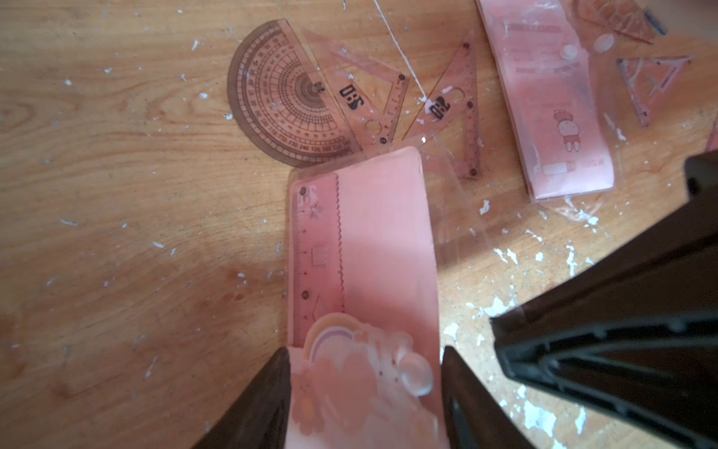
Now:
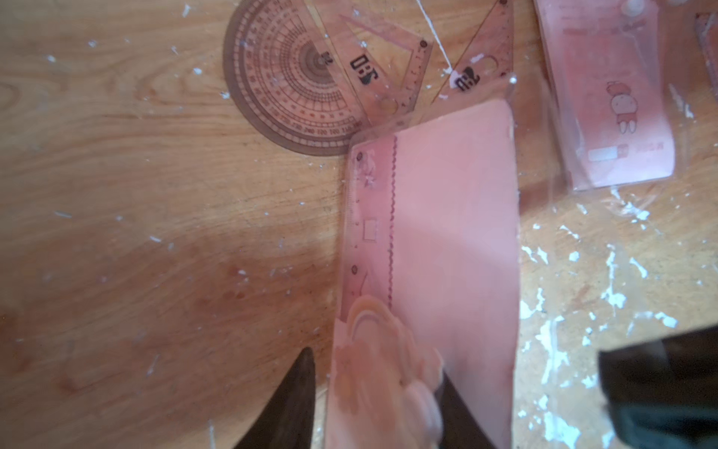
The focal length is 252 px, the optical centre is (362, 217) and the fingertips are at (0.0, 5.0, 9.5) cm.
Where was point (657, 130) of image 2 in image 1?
[597, 150]
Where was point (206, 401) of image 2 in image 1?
[203, 402]
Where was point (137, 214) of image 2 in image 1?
[142, 222]
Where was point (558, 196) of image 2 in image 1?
[522, 204]
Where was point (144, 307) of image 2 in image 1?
[145, 311]
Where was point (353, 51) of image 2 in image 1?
[342, 81]
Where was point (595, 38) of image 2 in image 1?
[541, 76]
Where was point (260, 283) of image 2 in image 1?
[258, 285]
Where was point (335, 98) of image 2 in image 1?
[327, 120]
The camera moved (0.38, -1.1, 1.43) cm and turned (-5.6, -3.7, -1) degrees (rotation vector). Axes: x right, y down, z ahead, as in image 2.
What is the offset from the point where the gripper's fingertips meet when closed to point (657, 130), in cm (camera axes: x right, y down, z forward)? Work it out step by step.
Same point in image 1: (597, 150)
Lens distortion: small, but non-square pixels can throw off triangulation
Estimated depth ~ 16.2 cm
Right of the camera ~ 19.1 cm
Down from the camera ~ -5.3 cm
Offset = (right, down, depth) - fingertips = (19.1, -5.3, 16.2) - (0.0, 5.0, 9.5) = (19.1, -10.3, 6.7) cm
Between the fingers? no
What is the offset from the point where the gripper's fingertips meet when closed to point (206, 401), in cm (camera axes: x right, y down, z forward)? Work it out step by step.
Same point in image 1: (203, 402)
Lens distortion: small
Without the rotation = (203, 402) rotated by (5.6, 3.7, 1) degrees = (231, 358)
Shift in y = 358 - 401 = -43 px
Pixels from centre = 358 - 217 = 141 px
Depth = (focal length * move down - pixels from centre * move ahead) / shift = (252 * (-1.1) - 141 * 1.43) / (-43) = (-277.2 - 201.63) / (-43) = -478.83 / (-43) = 11.1 cm
Right of the camera ~ -6.9 cm
Down from the camera ~ 7.6 cm
Offset = (right, down, depth) - fingertips = (-6.9, 7.6, 11.1) - (0.0, 5.0, 9.5) = (-6.9, 2.6, 1.6) cm
Between the fingers? no
